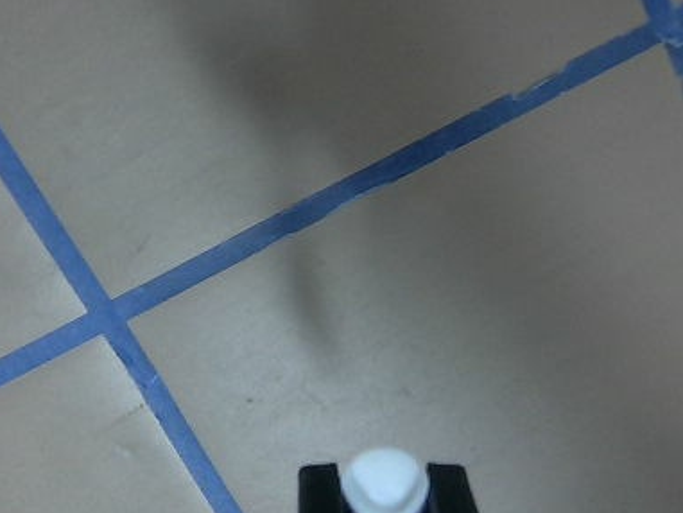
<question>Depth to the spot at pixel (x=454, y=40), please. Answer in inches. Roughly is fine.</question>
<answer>~12 in</answer>
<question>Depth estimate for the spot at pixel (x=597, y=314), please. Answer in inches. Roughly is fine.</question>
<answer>~13 in</answer>
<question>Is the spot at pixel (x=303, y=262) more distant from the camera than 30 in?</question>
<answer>nope</answer>
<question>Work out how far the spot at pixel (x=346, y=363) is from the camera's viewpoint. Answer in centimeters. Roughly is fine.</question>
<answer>~34 cm</answer>
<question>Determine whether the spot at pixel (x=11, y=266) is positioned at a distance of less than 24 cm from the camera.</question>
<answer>nope</answer>
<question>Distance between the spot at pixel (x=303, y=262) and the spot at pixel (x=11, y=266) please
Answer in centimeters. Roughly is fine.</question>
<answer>~11 cm</answer>
